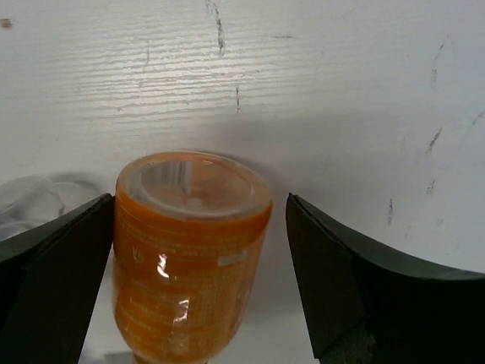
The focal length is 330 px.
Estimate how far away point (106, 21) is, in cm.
16.9
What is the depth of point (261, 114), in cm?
17.5
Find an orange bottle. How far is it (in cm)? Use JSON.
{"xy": [193, 211], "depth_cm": 12.0}
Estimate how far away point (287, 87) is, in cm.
17.2
